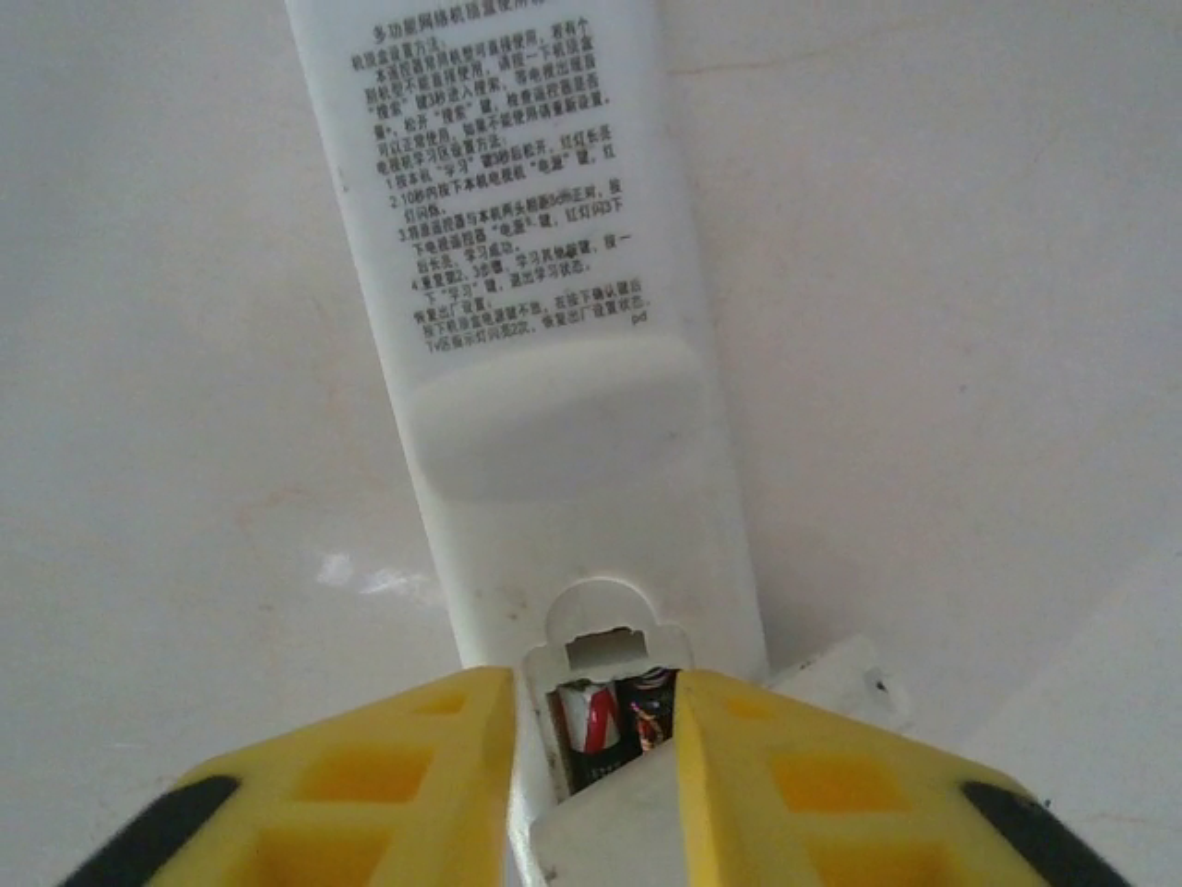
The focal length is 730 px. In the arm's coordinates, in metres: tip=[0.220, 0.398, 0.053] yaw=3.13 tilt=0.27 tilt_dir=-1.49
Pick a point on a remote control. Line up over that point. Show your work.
Remote control: pixel (538, 315)
Where the gripper would land: (600, 649)
Gap right in the picture ≈ -0.009 m
Gap up in the picture ≈ 0.049 m
Picture right, in the arm's axes = (cos(yaw), sin(yaw)) = (cos(3.13), sin(3.13)) = (-1.000, 0.012)
Picture up, in the arm's axes = (-sin(yaw), cos(yaw)) = (-0.012, -1.000)
Move = gap right · picture right + gap up · picture up = -0.009 · (-1.000, 0.012) + 0.049 · (-0.012, -1.000) = (0.008, -0.049) m
Goal = tip + move = (0.220, 0.398) + (0.008, -0.049) = (0.228, 0.349) m
Length of the move = √(0.008² + (-0.049)²) = 0.050 m
Lined up already (within 0.02 m)? 0.050 ≥ 0.02, so no
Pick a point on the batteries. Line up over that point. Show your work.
Batteries: pixel (619, 717)
Where the gripper would land: (600, 649)
Gap right in the picture ≈ 0.003 m
Gap up in the picture ≈ -0.012 m
Picture right, in the arm's axes = (cos(yaw), sin(yaw)) = (cos(3.13), sin(3.13)) = (-1.000, 0.012)
Picture up, in the arm's axes = (-sin(yaw), cos(yaw)) = (-0.012, -1.000)
Move = gap right · picture right + gap up · picture up = 0.003 · (-1.000, 0.012) + (-0.012) · (-0.012, -1.000) = (-0.003, 0.012) m
Goal = tip + move = (0.220, 0.398) + (-0.003, 0.012) = (0.217, 0.410) m
Length of the move = √((-0.003)² + 0.012²) = 0.012 m
Lined up already (within 0.02 m)? 0.012 < 0.02, so yes
